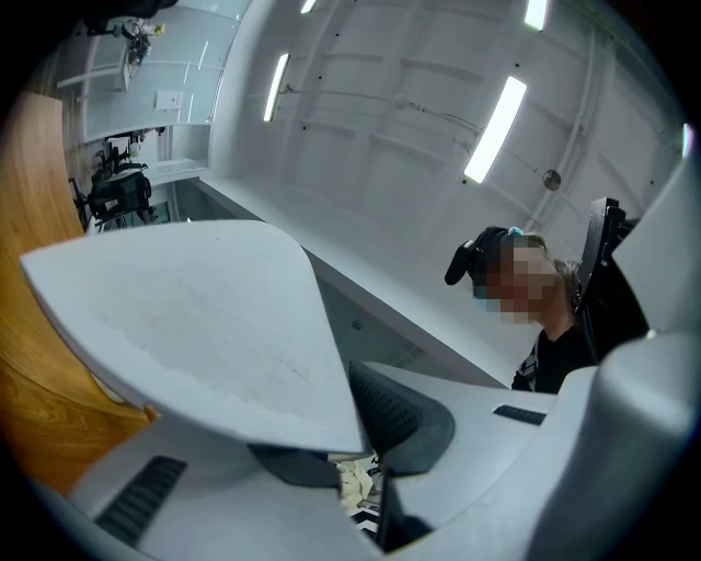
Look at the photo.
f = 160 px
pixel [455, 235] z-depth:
206 centimeters
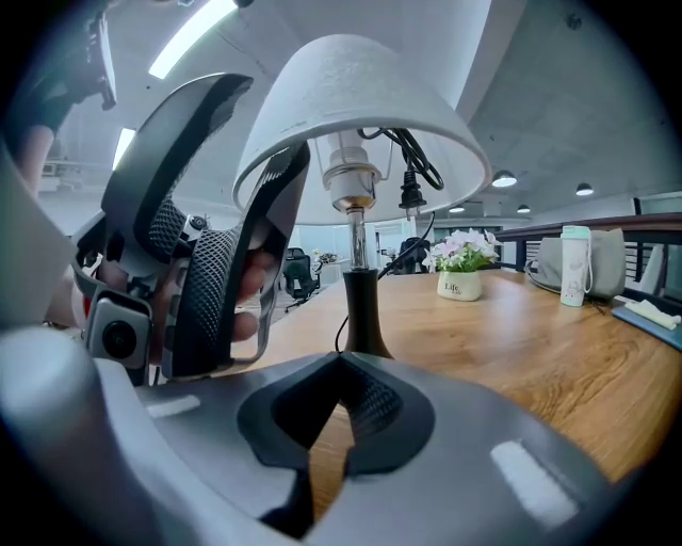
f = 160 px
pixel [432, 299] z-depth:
42 centimeters
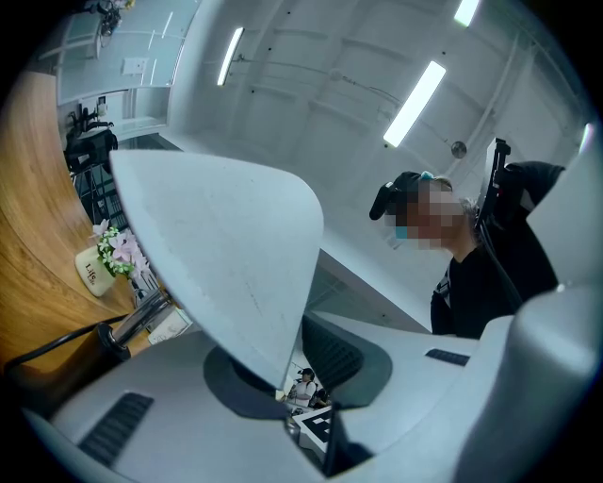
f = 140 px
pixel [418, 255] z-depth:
204 centimeters
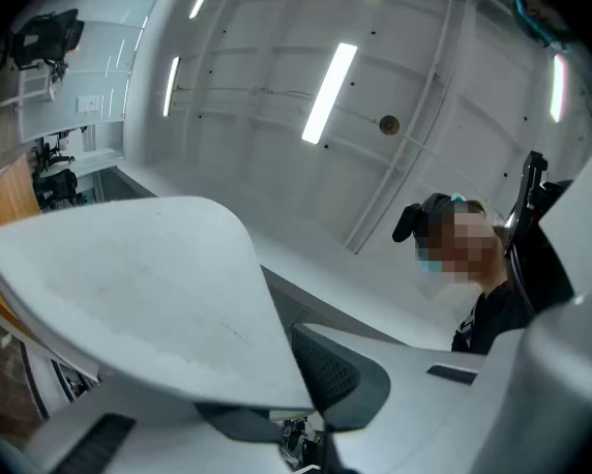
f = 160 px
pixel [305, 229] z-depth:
246 centimeters
